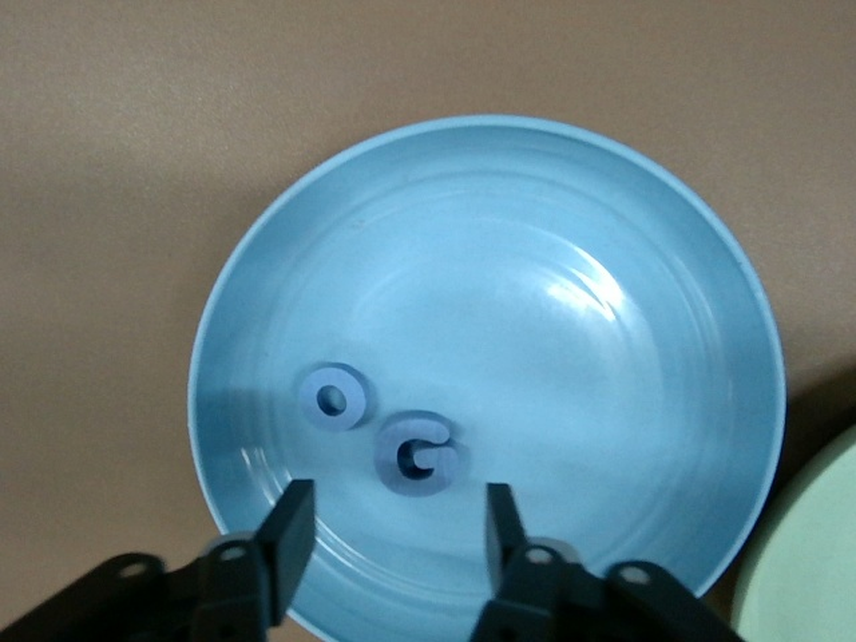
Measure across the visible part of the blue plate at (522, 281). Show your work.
Actual size ≈ 19.0 cm
Opposite edges: (190, 429), (772, 317)
Size in pixels = √((772 - 190)² + (429 - 317)²) = 593 px
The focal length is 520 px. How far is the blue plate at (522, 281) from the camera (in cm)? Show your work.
Depth = focal length · actual size / size in pixels = 520 · 19.0 / 593 = 16.7 cm
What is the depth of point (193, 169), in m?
0.19
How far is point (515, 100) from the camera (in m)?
0.18
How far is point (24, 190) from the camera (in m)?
0.19
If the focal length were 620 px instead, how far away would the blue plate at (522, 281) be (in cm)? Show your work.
Depth = focal length · actual size / size in pixels = 620 · 19.0 / 593 = 19.9 cm
